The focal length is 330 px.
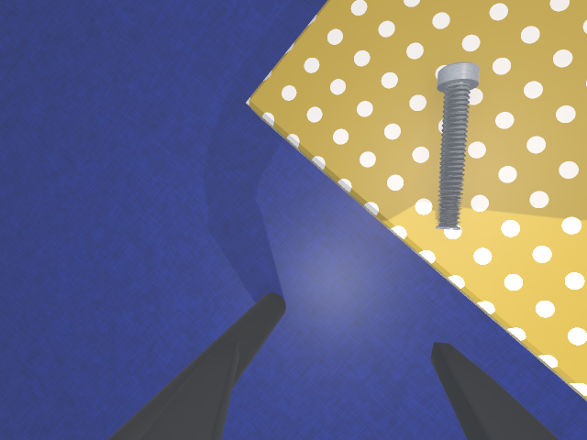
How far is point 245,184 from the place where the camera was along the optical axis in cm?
110.6

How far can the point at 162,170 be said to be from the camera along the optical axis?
45.56 inches

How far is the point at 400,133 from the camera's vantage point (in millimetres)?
148

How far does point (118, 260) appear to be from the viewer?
1193mm

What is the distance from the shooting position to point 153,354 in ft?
3.855

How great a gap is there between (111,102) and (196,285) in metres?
0.724

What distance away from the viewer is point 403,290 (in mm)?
1022

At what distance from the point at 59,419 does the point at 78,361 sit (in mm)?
242

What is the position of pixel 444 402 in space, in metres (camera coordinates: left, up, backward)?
(-0.458, -0.555, -1.006)

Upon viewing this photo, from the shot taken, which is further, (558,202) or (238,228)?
(238,228)

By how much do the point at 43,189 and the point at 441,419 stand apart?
1582mm

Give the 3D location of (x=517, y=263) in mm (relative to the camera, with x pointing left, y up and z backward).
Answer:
(-95, -18, -141)

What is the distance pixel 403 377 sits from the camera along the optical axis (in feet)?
3.368

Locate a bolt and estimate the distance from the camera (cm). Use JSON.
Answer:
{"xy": [454, 137], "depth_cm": 13.3}

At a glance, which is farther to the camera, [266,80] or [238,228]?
[238,228]

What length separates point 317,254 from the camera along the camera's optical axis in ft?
3.500

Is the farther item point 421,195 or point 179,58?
point 179,58

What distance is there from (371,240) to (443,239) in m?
0.910
